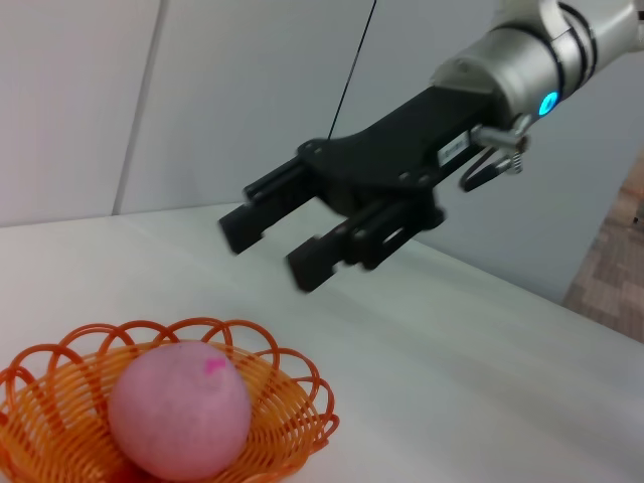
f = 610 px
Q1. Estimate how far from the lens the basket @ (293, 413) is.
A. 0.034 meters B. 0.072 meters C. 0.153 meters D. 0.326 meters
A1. D. 0.326 meters

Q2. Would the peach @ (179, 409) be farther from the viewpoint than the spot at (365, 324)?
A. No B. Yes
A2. A. No

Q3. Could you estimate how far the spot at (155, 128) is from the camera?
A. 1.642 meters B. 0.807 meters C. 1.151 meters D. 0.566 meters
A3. D. 0.566 meters

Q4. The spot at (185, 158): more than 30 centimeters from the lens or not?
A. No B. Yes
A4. B. Yes

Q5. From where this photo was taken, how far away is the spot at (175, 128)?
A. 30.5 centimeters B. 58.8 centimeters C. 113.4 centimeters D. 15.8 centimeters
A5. B. 58.8 centimeters

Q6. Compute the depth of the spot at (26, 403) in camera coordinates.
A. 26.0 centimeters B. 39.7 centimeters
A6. A. 26.0 centimeters

